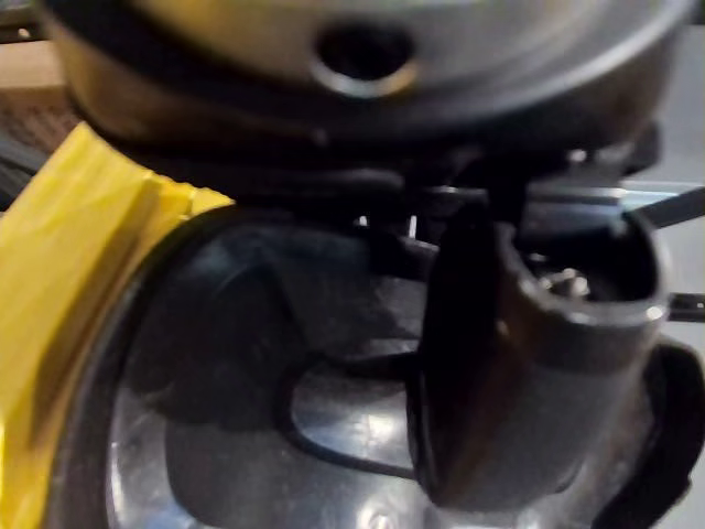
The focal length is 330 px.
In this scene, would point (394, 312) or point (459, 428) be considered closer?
point (459, 428)

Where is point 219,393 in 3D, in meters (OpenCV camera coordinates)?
(-0.044, 0.033, 0.098)

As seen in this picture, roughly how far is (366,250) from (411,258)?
0.01m

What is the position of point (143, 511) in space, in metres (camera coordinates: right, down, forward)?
(-0.057, 0.059, 0.083)

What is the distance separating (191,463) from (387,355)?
0.06m

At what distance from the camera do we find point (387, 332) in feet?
0.34

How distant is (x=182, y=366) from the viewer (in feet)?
0.30

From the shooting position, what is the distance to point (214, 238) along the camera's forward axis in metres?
0.09

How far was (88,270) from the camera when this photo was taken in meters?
0.10

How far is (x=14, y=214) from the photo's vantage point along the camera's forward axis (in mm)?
98

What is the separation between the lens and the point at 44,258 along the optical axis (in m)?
0.10

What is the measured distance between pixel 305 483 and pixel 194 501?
31 millimetres

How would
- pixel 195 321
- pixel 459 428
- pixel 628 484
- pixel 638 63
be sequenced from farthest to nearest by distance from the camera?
pixel 628 484, pixel 195 321, pixel 459 428, pixel 638 63

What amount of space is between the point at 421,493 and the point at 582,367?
2.86 inches

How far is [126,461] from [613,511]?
18.7 centimetres

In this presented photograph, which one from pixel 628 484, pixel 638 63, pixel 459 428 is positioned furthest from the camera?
pixel 628 484

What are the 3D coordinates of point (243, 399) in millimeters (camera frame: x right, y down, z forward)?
(-38, 36, 101)

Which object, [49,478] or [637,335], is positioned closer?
[637,335]

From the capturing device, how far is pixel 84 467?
7.5 centimetres

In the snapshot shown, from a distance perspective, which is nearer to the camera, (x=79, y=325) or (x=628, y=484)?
(x=79, y=325)

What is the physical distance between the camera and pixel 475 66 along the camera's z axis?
0.145 feet

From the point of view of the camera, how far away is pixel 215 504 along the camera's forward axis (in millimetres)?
94

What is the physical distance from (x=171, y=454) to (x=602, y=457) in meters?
0.16
